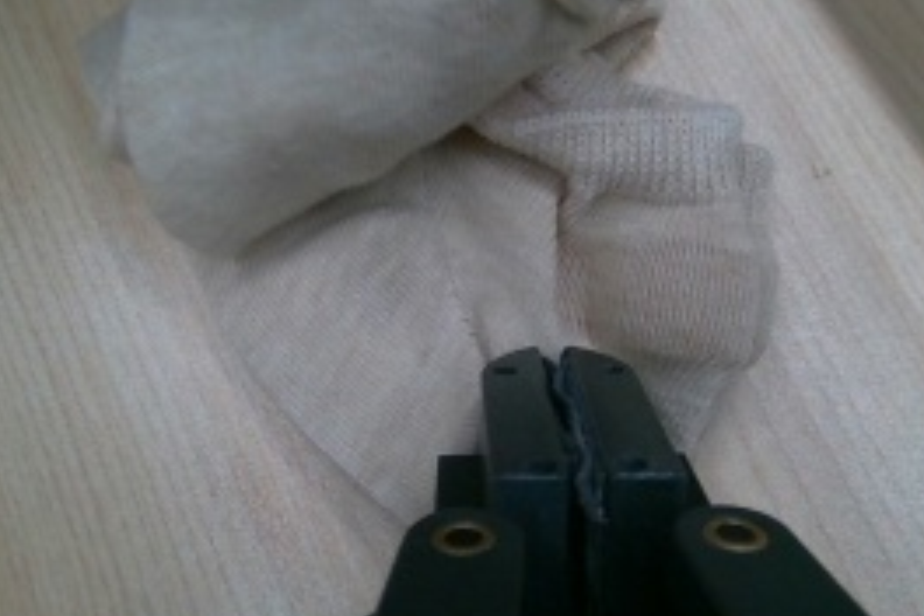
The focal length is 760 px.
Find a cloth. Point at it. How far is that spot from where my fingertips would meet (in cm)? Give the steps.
Where the fingertips would meet: pixel (545, 404), depth ≈ 11.2 cm
Cloth: pixel (554, 229), depth ≈ 10.9 cm
Forward = object depth - fingertip depth = 10.9 - 11.2 = -0.3 cm
Right of the fingertips ≈ 0.1 cm
Down from the fingertips ≈ -2.5 cm
Total distance = √(forward² + right² + down²) = √((-0.3)² + 0.1² + (-2.5)²) = 2.5 cm
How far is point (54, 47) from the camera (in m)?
0.13
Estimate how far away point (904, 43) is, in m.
0.13
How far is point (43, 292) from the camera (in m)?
0.12
